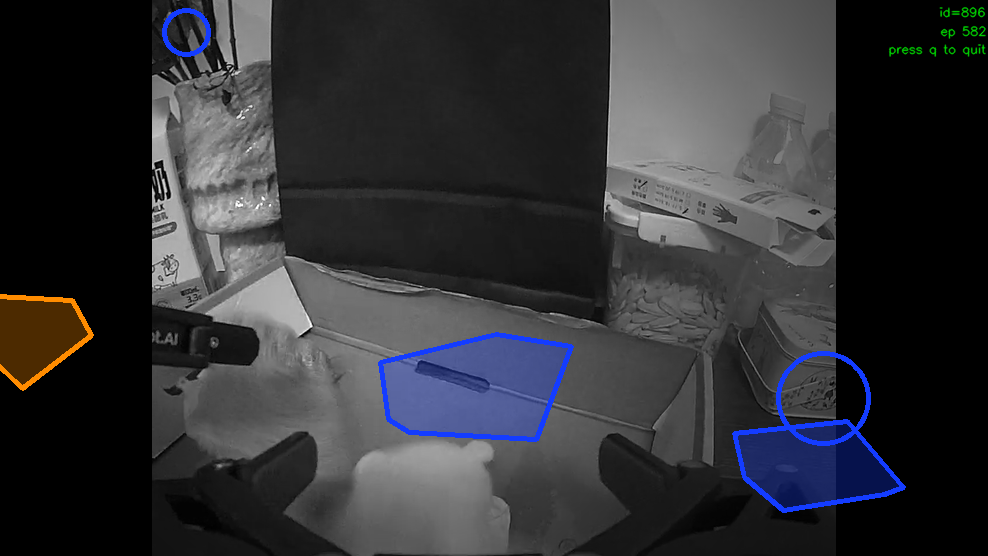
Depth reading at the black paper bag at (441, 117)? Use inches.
10.5 inches
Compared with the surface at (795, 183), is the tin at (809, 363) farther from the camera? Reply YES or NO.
NO
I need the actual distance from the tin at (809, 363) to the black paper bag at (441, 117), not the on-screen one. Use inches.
11.9 inches
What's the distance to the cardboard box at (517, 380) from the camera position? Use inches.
11.2 inches
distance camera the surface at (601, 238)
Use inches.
10.6 inches
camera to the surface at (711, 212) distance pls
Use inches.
9.5 inches
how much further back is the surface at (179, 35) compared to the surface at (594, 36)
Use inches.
1.5 inches
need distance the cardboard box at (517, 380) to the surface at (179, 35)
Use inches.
15.5 inches
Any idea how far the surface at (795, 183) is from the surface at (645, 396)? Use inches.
9.1 inches
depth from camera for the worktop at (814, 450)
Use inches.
9.2 inches
